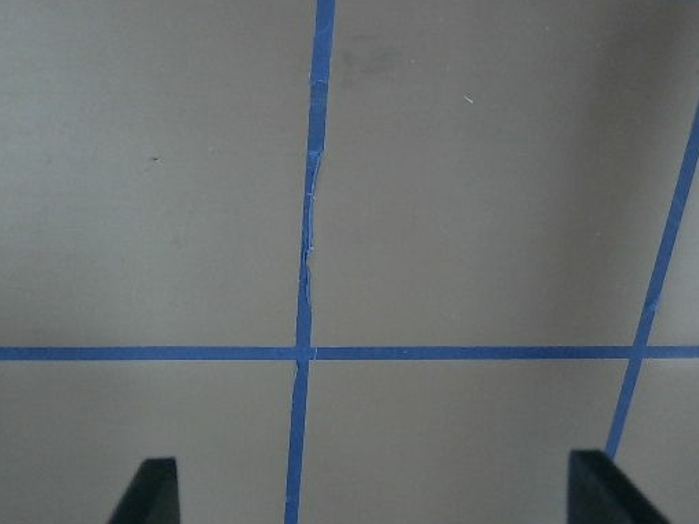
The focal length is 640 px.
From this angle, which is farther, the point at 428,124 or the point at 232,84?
the point at 428,124

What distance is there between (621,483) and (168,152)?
295 millimetres

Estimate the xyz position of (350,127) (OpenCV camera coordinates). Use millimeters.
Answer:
(1, -78, 368)

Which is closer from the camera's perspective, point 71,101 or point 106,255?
point 71,101

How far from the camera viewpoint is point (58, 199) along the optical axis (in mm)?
360

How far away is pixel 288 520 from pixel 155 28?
0.354m

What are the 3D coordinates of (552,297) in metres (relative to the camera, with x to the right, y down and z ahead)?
(0.135, 0.023, 0.434)

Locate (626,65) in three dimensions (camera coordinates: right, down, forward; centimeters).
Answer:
(16.1, -11.5, 37.7)

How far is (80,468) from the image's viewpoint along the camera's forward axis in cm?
43.7

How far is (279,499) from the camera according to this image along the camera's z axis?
471 mm

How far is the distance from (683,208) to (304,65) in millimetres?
261

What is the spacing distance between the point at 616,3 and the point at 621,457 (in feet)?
1.080

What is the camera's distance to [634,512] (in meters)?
0.120

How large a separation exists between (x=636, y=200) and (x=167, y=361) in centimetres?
31.7

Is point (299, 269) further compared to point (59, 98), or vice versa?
point (299, 269)

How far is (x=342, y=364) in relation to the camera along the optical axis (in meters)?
0.432

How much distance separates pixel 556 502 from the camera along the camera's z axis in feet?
1.670

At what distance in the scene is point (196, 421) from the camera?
434 mm

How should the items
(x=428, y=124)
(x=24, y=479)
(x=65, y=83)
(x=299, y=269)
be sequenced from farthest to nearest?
1. (x=24, y=479)
2. (x=299, y=269)
3. (x=428, y=124)
4. (x=65, y=83)

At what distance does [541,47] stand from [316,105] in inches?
5.20

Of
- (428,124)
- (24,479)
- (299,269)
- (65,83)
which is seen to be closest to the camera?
(65,83)

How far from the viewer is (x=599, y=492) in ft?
0.429

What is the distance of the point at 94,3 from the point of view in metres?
0.322
